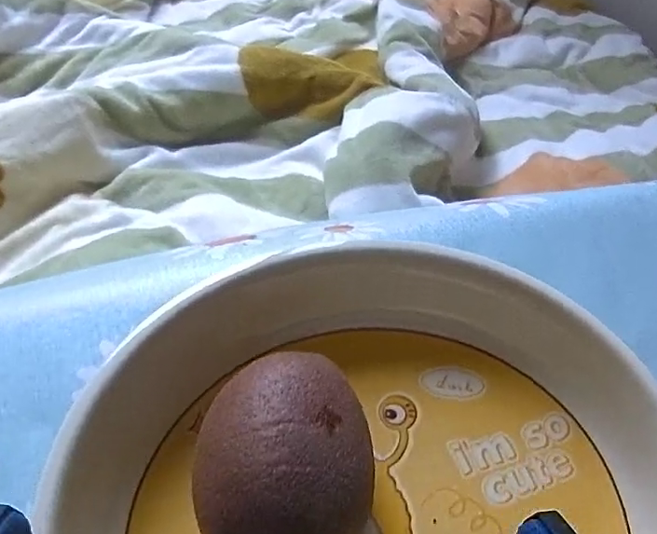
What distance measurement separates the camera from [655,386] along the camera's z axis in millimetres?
169

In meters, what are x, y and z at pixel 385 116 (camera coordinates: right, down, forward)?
(0.050, -0.131, 0.488)

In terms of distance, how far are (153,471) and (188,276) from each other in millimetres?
89

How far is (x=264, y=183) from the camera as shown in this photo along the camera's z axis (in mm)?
528

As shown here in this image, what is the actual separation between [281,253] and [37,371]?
99 millimetres

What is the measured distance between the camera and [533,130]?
65.7 centimetres

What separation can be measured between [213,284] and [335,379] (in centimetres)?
4.9

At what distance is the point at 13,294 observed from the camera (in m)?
0.22

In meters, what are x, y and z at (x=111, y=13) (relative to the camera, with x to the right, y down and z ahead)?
(-0.285, -0.358, 0.698)

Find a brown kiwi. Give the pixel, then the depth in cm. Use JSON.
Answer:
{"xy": [280, 465], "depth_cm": 13.2}

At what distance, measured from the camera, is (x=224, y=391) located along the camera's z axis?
0.15 meters

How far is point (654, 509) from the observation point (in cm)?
15.5

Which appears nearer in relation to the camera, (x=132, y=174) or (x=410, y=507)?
(x=410, y=507)

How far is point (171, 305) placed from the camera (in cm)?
16.8

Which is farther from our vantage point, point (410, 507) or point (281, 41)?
point (281, 41)

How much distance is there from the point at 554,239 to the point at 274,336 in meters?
0.15

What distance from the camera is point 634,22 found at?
1.05m

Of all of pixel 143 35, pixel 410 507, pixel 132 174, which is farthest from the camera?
pixel 143 35
